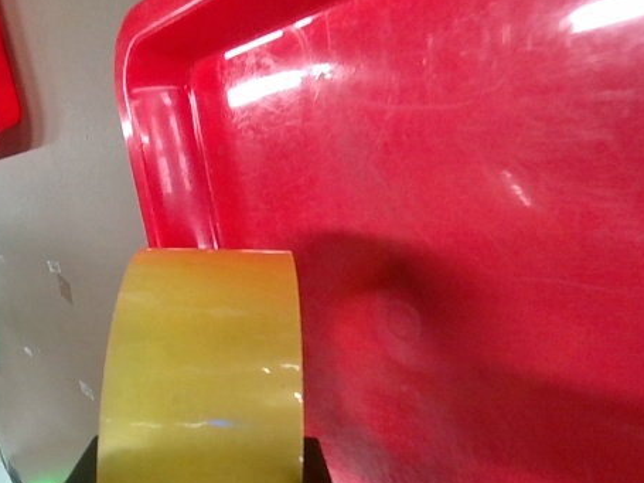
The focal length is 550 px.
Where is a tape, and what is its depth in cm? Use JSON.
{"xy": [201, 408], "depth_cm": 13.0}
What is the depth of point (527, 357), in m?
0.165
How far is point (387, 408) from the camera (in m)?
0.218
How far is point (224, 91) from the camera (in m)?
0.243
